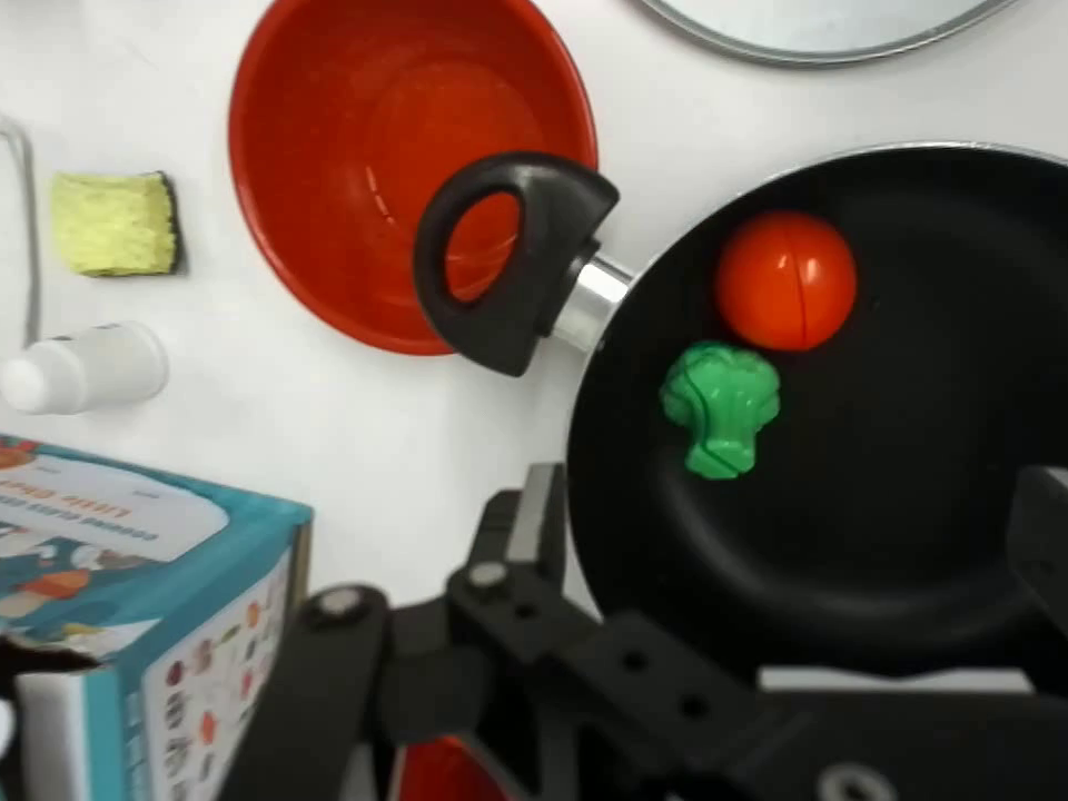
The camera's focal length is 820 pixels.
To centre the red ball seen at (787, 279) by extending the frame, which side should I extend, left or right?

Right

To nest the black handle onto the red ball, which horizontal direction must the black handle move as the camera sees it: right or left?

Right

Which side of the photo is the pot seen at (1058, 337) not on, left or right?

Left

